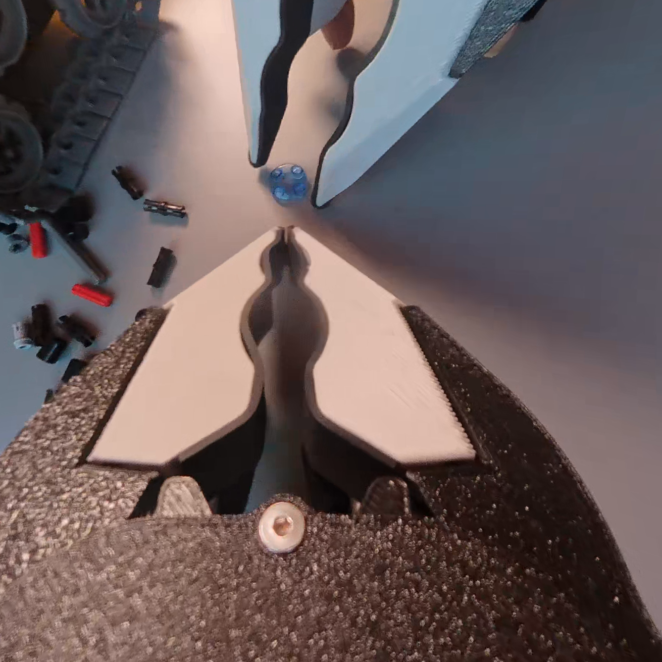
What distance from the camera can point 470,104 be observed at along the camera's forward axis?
15.4 centimetres

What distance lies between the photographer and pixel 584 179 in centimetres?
15.0

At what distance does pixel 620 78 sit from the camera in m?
0.154

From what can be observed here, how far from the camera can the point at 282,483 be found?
14.3cm

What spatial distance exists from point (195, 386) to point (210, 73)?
15.1cm

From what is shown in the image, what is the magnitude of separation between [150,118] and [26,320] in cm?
9.9

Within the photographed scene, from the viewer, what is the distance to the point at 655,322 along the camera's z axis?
14.6 centimetres

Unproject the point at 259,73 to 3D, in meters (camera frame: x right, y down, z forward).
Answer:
(-0.023, -0.081, 0.113)

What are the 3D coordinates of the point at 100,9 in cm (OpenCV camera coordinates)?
(-9.8, -13.6, 14.2)

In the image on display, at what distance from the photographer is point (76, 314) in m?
0.149

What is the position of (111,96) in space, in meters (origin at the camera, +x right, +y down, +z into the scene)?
(-0.098, -0.104, 0.154)

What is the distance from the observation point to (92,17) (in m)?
0.140

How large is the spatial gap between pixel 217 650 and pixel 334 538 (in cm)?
1.7

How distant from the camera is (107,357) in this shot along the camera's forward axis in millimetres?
80

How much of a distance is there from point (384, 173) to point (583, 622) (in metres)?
0.137

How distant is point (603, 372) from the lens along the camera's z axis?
0.145m
